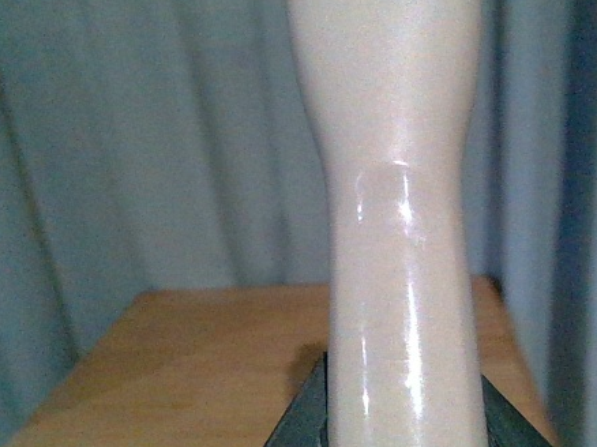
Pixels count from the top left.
(1) Estimate the camera's range to the pale handle at 387,124. (Unit: m) Format: JSON
Solution: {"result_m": 0.090}
(2) If I drew a straight line from the pale handle at 387,124 to the point at 425,435, how long would it be? (Unit: m) Format: JSON
Solution: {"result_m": 0.049}
(3) the depth at the point at 490,171? (Unit: m) Format: JSON
Solution: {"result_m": 0.619}
(4) Okay, the point at 231,8 versus the point at 425,435: which one's closer to the camera? Format: JSON
Solution: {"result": "point at 425,435"}
(5) what is distance of the point at 203,352 to the camera
(Unit: m) Format: JSON
Solution: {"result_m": 0.594}
(6) distance camera the point at 116,0
(Unit: m) Format: JSON
Solution: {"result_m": 0.620}
